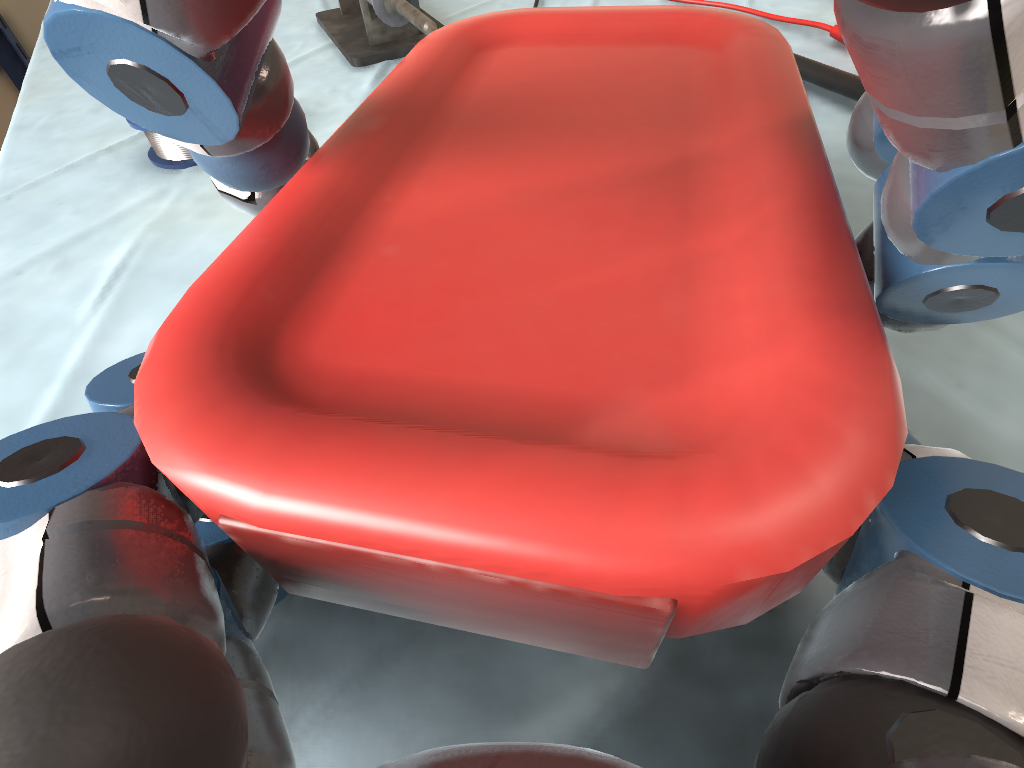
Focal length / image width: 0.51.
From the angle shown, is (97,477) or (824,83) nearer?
(97,477)

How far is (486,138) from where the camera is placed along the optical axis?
11.5 cm

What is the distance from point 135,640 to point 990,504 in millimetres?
97

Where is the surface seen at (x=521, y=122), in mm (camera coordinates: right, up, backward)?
(2, 58, -119)

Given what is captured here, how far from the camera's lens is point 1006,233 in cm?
6.3

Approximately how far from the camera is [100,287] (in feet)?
0.649

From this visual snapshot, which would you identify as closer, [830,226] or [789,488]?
[789,488]

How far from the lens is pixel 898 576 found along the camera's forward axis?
0.205ft

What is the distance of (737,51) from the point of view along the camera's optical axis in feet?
0.424

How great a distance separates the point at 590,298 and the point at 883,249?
0.047 meters

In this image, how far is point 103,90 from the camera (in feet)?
0.282

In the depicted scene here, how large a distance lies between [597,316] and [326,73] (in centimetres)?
33.9

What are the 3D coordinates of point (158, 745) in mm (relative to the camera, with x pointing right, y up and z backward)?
(-27, -28, -42)

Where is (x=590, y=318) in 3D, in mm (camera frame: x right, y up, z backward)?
(11, 9, -76)

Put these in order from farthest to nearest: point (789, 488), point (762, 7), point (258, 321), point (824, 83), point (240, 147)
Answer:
point (762, 7) → point (824, 83) → point (240, 147) → point (258, 321) → point (789, 488)

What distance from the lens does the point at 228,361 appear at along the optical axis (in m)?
0.070

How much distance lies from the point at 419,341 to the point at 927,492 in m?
0.072

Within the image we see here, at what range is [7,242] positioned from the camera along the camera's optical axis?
0.225 m

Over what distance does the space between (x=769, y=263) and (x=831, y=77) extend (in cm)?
25.0

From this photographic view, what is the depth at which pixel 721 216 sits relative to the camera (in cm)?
9.0

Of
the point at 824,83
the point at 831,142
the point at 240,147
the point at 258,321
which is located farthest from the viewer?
the point at 824,83

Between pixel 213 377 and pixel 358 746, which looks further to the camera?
pixel 358 746
